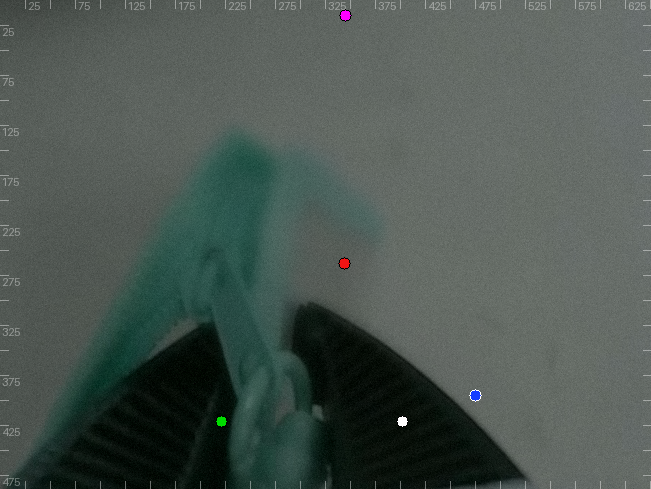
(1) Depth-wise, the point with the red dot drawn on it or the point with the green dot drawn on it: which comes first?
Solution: The point with the green dot drawn on it.
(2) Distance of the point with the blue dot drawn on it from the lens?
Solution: Approx. 31.5 cm.
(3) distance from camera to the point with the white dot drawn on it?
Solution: Approx. 9.8 cm.
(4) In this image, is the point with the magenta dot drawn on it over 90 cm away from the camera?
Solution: No.
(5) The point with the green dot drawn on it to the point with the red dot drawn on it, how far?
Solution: Approx. 23.9 cm.
